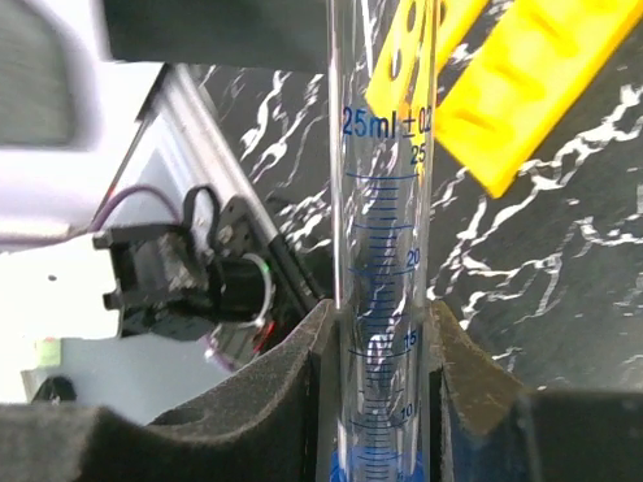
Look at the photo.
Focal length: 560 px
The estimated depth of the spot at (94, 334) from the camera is 16.9 inches.
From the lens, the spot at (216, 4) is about 5.9 inches away.
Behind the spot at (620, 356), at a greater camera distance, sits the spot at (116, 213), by 18.6 inches.
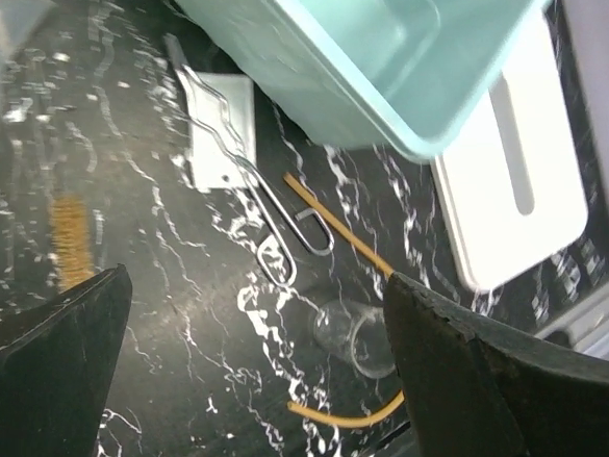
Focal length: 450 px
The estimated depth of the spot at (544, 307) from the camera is 23.7 inches.
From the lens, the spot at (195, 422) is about 15.1 inches away.
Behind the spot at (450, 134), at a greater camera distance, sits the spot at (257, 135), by 3.5 inches.
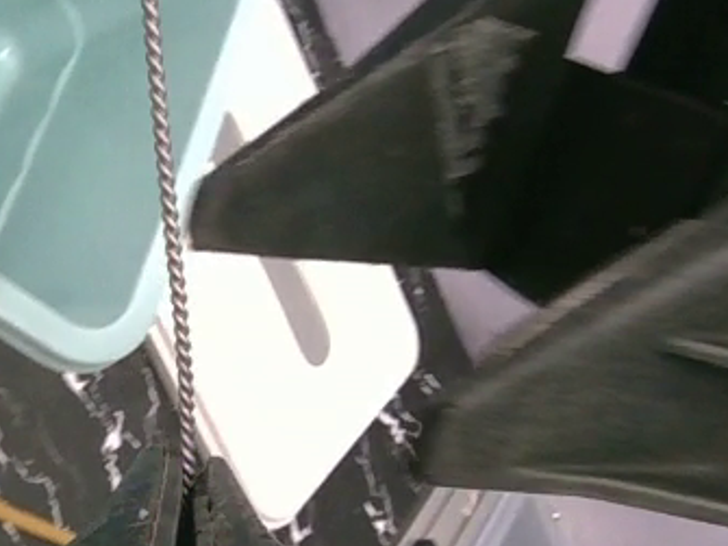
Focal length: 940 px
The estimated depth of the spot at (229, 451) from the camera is 20.2 inches.
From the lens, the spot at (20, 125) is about 16.4 inches away.
